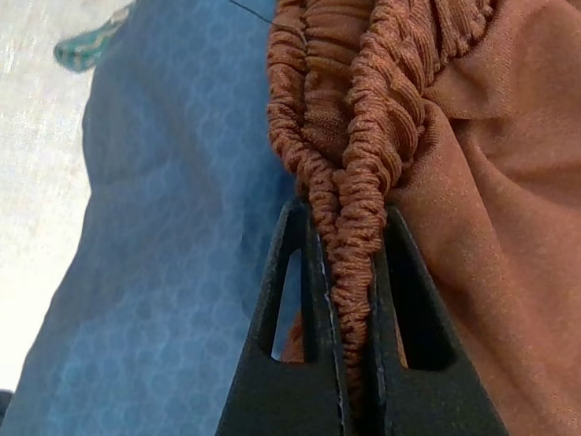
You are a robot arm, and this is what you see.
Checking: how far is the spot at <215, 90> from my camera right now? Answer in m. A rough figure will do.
0.16 m.

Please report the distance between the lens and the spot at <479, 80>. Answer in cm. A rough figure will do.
14 cm.

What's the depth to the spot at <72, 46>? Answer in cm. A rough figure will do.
73 cm.

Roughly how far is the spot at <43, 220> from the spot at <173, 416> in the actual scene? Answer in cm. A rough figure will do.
63 cm.

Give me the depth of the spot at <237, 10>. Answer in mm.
160 mm.

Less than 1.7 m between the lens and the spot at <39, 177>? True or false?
True.

